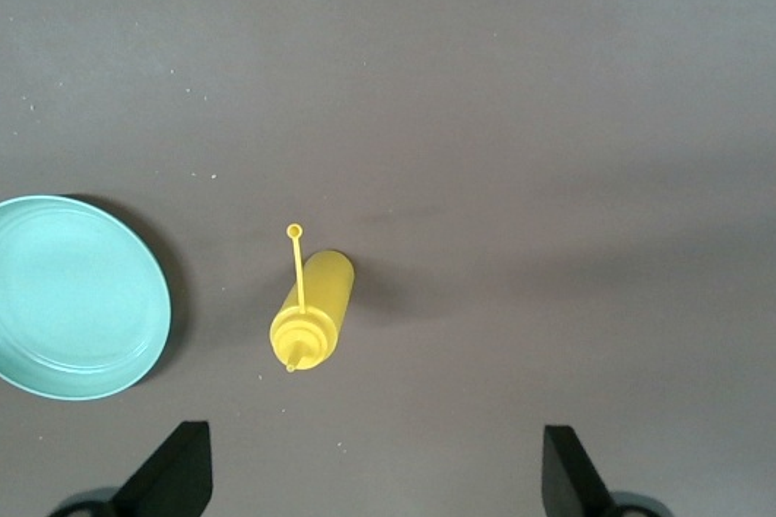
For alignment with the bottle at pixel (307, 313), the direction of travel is left.
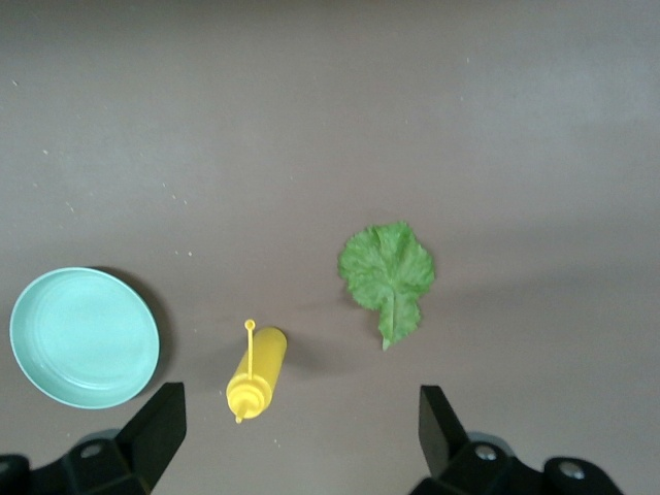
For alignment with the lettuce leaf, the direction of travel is right.
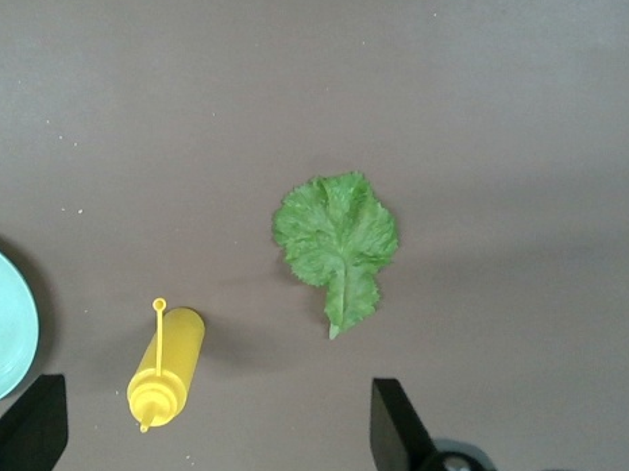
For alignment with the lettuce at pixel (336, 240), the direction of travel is right.
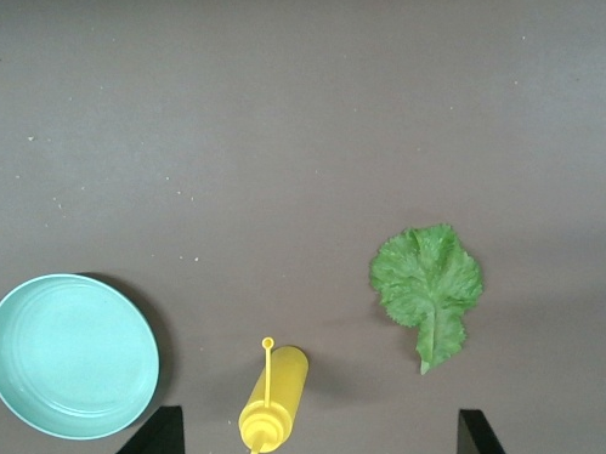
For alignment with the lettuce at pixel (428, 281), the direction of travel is right.
